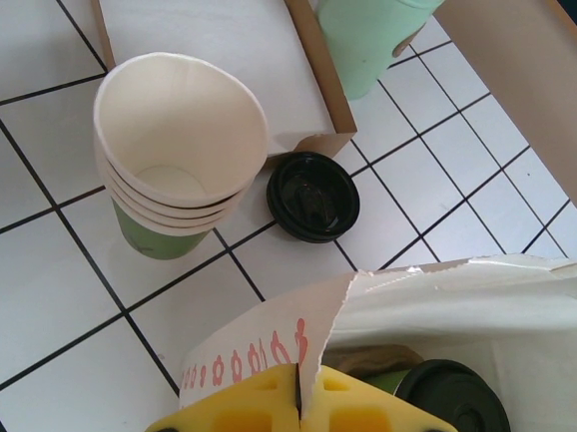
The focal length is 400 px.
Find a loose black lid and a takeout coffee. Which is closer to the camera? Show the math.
Loose black lid: pixel (312, 197), depth ~ 38.6 cm
Takeout coffee: pixel (455, 411), depth ~ 24.0 cm
Comparison: 24.0 < 38.6
Answer: takeout coffee
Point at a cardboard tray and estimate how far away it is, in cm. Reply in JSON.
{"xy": [322, 110], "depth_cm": 41.3}
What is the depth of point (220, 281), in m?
0.342
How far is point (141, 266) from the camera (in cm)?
32.1
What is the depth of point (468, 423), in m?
0.244
